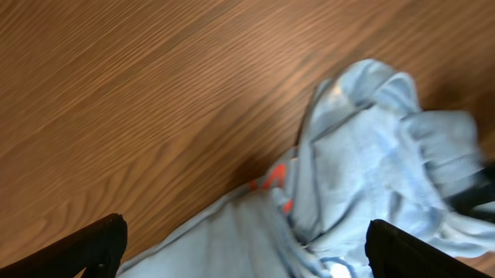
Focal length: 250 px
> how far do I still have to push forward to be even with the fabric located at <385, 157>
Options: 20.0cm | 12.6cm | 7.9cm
12.6cm
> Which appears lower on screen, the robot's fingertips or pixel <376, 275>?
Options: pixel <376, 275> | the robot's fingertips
pixel <376, 275>
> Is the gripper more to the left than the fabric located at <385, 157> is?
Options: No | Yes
Yes
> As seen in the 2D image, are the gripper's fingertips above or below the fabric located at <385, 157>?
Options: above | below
below
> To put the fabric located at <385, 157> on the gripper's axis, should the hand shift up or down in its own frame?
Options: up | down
down
